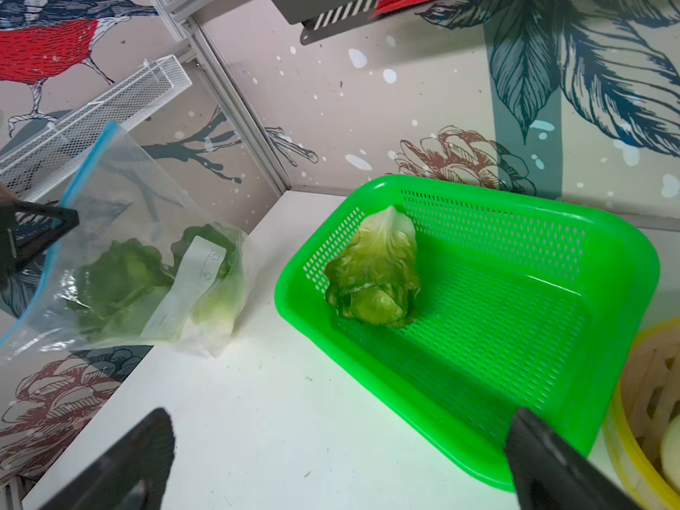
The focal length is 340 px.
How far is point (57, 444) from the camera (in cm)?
62.6
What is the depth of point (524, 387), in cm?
35.0
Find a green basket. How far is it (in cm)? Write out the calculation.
Position in the image: (541, 274)
Opposite edges: (359, 188), (609, 399)
Span in the image = sqrt((609 - 359)^2 + (399 - 188)^2) = 327 px
True span: about 38.3 cm
Distance from the camera = focal length * true span / span in the image = 340 * 38.3 / 327 = 39.8 cm
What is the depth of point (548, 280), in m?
0.406
